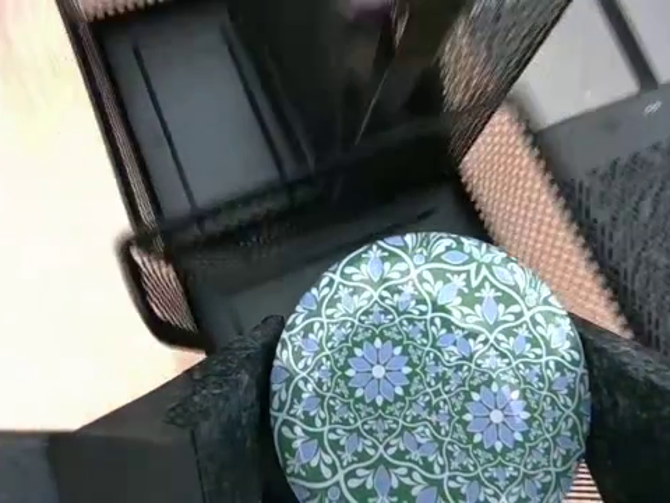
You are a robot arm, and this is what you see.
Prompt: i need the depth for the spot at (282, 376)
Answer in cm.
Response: About 7.9 cm.

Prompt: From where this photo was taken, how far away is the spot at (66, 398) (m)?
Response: About 0.285 m.

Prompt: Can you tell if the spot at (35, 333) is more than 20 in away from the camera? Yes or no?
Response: No.

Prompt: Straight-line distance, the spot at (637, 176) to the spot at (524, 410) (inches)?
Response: About 21.4 in.

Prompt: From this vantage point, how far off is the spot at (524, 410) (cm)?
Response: About 7.4 cm.

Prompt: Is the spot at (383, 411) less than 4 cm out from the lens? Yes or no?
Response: No.

